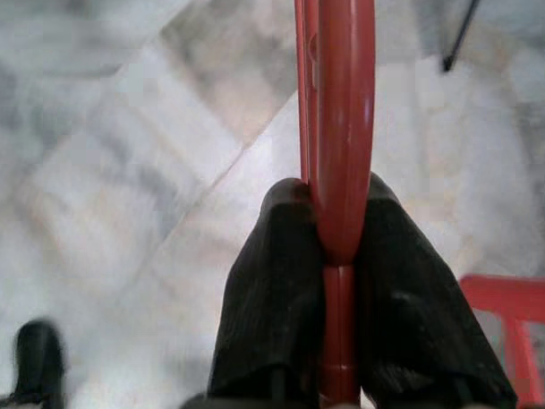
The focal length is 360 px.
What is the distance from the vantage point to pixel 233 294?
61 millimetres

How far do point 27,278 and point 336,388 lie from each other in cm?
71.9

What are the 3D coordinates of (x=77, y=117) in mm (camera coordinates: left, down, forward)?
(383, -170, 709)

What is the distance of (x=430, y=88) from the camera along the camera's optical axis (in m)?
0.839

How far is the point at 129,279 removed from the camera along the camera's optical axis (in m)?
0.648

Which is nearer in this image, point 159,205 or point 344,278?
point 344,278

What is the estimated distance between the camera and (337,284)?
6.5 centimetres

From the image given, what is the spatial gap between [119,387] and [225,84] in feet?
1.964

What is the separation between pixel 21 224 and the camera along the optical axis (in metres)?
0.650

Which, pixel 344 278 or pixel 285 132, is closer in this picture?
pixel 344 278

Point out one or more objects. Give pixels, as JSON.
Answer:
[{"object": "smooth red hanger", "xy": [336, 98]}]

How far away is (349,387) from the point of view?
0.216ft

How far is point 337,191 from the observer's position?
0.060m

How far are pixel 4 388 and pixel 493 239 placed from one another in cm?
97.4

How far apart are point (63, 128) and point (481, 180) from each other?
89.1cm

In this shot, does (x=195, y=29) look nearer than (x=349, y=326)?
No

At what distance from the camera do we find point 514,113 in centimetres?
85.5

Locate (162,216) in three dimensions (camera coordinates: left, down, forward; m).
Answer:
(0.206, 0.022, 0.680)
